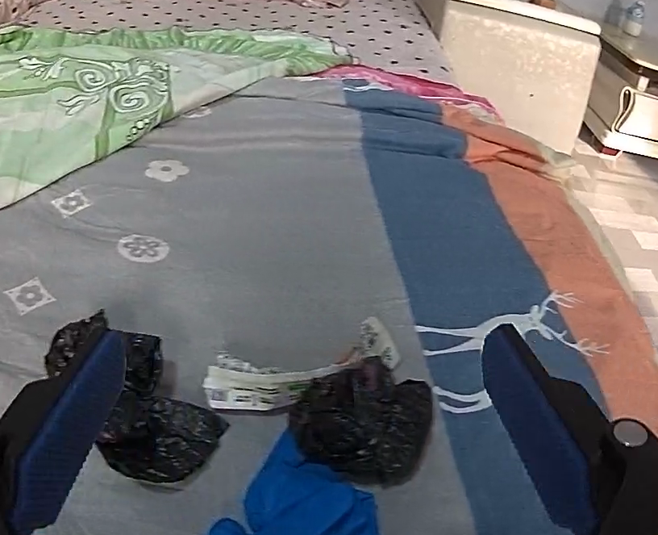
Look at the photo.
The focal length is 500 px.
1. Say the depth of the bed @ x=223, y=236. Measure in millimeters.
About 446 millimeters
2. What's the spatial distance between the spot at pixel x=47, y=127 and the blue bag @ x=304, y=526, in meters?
About 0.538 meters
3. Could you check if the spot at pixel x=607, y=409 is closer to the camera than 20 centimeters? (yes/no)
No
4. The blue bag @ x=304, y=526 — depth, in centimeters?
About 23.2 centimeters
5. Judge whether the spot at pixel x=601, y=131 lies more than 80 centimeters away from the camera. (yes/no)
Yes
